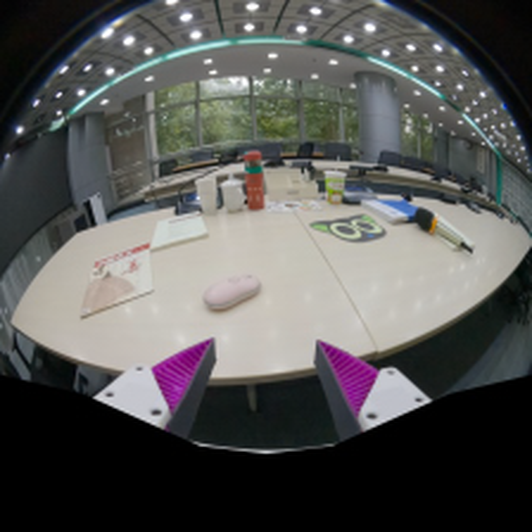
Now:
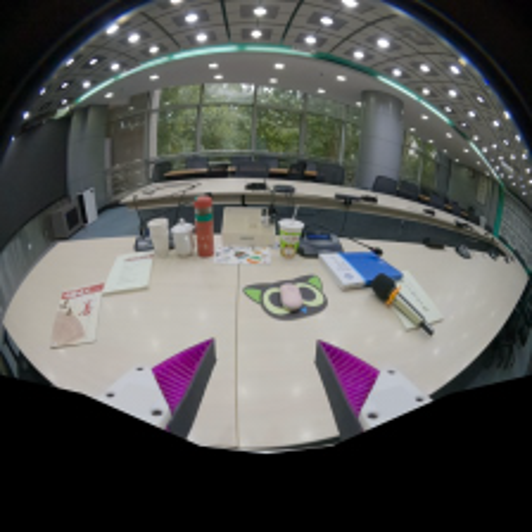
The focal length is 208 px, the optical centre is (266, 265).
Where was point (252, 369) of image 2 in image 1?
[353, 277]
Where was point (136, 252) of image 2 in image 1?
[179, 216]
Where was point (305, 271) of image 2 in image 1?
[355, 212]
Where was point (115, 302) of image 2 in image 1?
[170, 253]
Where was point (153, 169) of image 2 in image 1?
[158, 168]
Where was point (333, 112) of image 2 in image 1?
[327, 97]
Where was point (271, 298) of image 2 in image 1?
[339, 228]
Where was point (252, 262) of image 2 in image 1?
[305, 209]
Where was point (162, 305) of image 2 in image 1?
[231, 244]
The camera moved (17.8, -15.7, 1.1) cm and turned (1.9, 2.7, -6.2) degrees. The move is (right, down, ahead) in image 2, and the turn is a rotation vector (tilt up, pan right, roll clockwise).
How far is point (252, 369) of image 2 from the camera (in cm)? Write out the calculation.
In image 1: (353, 277)
Lens distortion: too large to triangulate
Estimated depth ≈ 38.7 cm
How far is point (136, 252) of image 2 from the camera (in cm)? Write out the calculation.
In image 1: (179, 216)
Lens distortion: too large to triangulate
Estimated depth ≈ 73.9 cm
